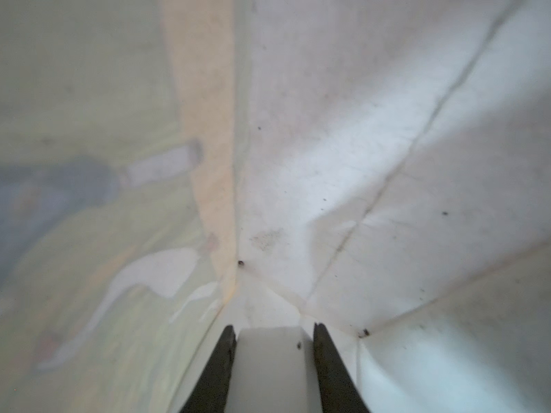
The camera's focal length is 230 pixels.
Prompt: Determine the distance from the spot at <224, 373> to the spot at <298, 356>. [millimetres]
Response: About 24 millimetres apart.

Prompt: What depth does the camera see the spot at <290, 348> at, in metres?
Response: The depth is 0.077 metres.

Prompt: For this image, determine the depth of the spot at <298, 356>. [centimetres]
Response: Looks like 7.5 centimetres.

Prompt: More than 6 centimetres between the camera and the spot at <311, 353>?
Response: yes

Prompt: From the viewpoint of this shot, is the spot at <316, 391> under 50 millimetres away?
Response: no

